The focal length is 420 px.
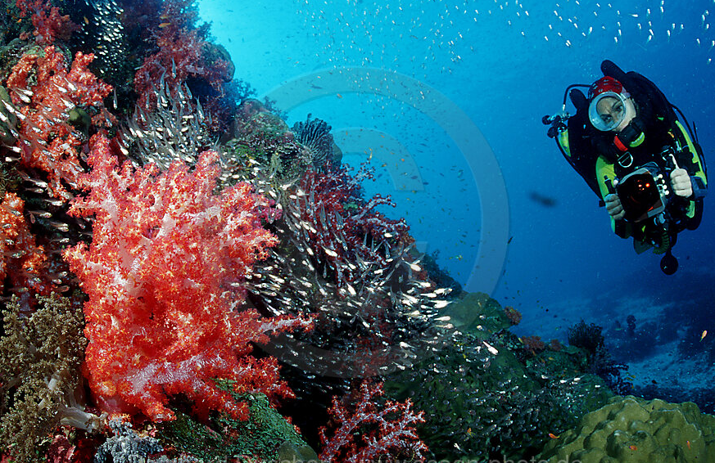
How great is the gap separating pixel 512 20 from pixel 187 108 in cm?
5266

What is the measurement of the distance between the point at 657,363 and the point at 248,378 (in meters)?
25.0

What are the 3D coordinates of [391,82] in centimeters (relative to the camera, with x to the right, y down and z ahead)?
(279, -1254, 3421)

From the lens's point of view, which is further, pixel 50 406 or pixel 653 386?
pixel 653 386

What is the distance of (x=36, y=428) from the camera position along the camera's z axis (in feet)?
7.20

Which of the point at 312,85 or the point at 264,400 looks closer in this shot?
the point at 264,400

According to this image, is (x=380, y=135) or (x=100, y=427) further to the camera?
(x=380, y=135)

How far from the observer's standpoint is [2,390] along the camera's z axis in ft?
8.16

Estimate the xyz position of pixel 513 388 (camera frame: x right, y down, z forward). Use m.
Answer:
(1.99, 2.00, 5.42)

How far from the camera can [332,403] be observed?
4.33 metres

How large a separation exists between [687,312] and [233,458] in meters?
33.1

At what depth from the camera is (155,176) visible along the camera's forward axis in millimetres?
3736

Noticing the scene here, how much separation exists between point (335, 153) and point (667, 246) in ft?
20.9

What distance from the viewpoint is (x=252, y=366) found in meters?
3.04

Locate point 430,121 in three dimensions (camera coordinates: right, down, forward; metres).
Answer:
(12.47, -18.99, 70.54)

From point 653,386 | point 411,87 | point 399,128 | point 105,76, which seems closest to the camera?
point 105,76

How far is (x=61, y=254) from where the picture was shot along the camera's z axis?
318cm

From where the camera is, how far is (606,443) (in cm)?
409

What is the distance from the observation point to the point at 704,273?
121ft

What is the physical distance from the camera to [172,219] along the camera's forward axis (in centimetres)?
247

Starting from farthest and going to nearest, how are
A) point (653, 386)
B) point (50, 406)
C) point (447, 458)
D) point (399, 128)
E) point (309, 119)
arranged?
point (399, 128) > point (653, 386) > point (309, 119) > point (447, 458) > point (50, 406)

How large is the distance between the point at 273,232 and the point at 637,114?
4772 mm

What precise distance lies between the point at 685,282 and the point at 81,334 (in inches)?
1714
